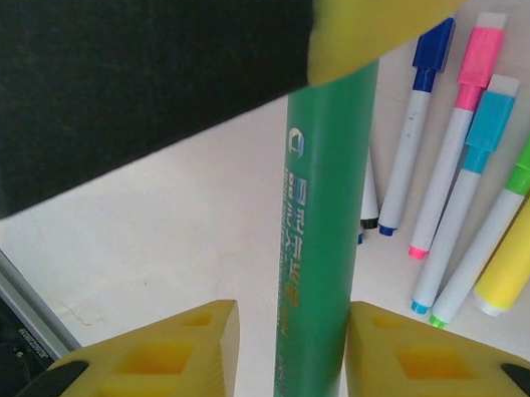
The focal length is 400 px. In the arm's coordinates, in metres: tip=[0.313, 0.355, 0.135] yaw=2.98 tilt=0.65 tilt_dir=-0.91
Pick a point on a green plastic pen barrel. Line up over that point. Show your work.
Green plastic pen barrel: pixel (320, 229)
Going straight down, the gripper lands at: (291, 319)
Offset right in the picture ~ 0.013 m
Offset up in the picture ~ 0.025 m
Picture right, in the arm's axes = (cos(yaw), sin(yaw)) = (cos(2.98), sin(2.98)) = (-0.987, 0.161)
Picture up, in the arm's axes = (-sin(yaw), cos(yaw)) = (-0.161, -0.987)
Move = offset right * picture right + offset up * picture up = 0.013 * (-0.987, 0.161) + 0.025 * (-0.161, -0.987) = (-0.017, -0.023) m
Goal = tip + move = (0.313, 0.355) + (-0.017, -0.023) = (0.296, 0.332) m
Length of the move = sqrt((-0.017)**2 + (-0.023)**2) = 0.029 m
Already lined up (within 0.02 m)? 0.029 >= 0.02, so no
